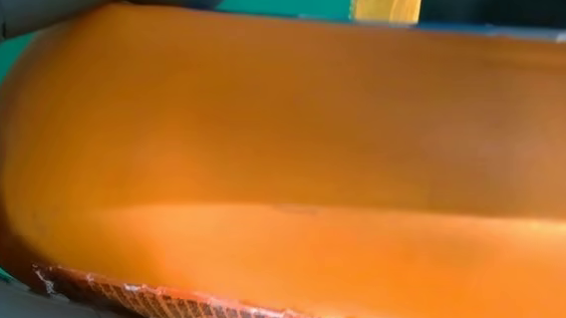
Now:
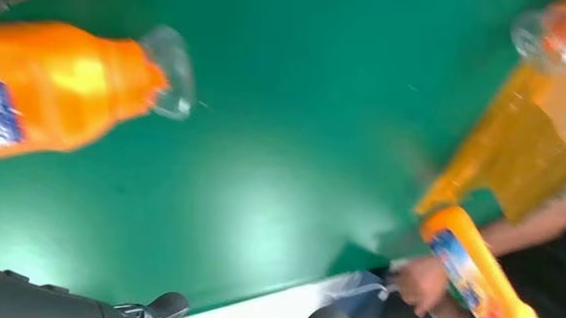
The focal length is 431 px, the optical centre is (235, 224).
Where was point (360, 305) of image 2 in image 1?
out of view
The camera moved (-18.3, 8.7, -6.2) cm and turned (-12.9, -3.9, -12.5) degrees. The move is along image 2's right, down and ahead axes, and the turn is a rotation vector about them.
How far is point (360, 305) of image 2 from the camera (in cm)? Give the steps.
In image 1: out of view, so can't triangulate
Estimated depth ≈ 94.8 cm
